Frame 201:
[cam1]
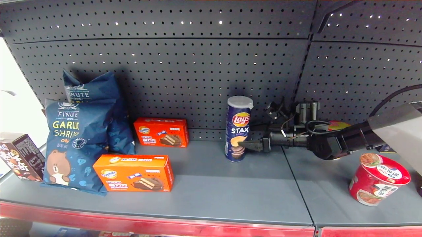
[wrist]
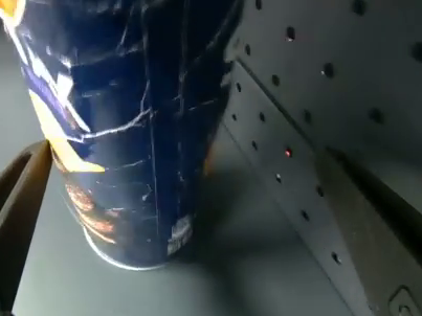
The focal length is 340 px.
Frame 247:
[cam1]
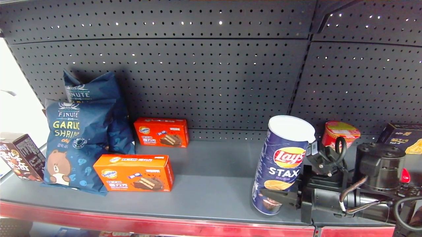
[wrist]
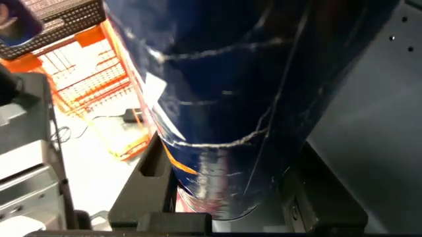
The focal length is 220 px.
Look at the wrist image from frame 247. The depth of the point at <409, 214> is 19 cm.
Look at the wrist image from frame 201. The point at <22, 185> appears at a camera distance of 9 cm.
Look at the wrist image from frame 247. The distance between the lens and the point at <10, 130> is 40 cm.
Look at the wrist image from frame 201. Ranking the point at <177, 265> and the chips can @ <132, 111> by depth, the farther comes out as the point at <177, 265>.
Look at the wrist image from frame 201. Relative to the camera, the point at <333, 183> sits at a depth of 11 cm.
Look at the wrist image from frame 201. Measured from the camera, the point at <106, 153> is 9 cm away.
